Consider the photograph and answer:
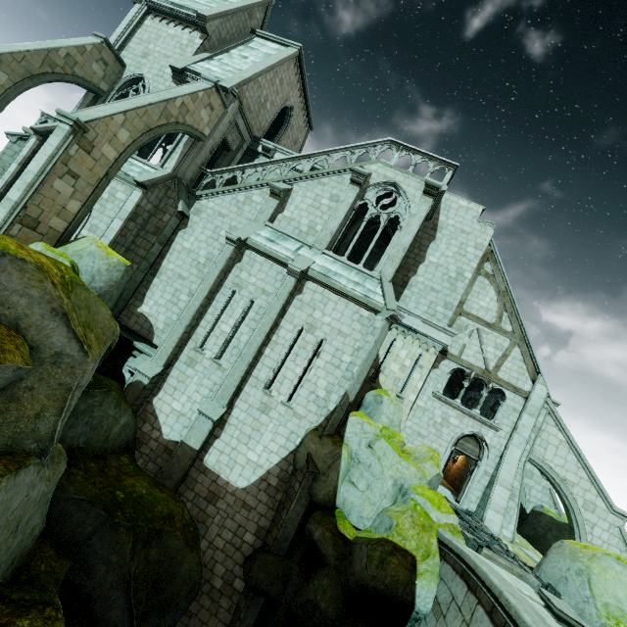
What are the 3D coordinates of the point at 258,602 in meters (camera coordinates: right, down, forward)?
(-1.87, 9.76, 10.57)

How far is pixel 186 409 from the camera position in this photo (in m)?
12.6

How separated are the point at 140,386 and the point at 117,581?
6.16 metres

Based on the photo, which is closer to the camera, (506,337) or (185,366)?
(185,366)

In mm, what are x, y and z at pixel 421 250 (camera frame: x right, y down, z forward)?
(5773, -3370, 16719)

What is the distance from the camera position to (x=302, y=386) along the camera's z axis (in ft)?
40.8

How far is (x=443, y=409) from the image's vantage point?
1559 cm

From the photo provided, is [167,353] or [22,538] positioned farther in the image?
[167,353]

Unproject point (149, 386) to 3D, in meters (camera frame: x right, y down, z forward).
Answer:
(-6.54, 2.91, 12.50)

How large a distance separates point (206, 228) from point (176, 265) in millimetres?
2322

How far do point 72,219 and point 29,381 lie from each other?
28.8 ft

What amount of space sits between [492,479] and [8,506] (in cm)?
1688

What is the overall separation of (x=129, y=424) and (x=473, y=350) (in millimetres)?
15623

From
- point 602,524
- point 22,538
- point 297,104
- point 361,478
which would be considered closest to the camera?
point 22,538

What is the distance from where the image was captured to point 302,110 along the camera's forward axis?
2277 centimetres

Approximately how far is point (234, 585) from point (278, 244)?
1282cm

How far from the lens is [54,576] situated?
6.70 meters

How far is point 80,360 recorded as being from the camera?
20.7 feet

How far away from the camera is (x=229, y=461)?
469 inches

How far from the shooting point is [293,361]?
12.7m

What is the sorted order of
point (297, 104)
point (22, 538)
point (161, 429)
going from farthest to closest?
point (297, 104) > point (161, 429) > point (22, 538)

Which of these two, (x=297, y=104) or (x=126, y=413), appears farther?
(x=297, y=104)

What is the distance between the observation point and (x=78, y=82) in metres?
15.8
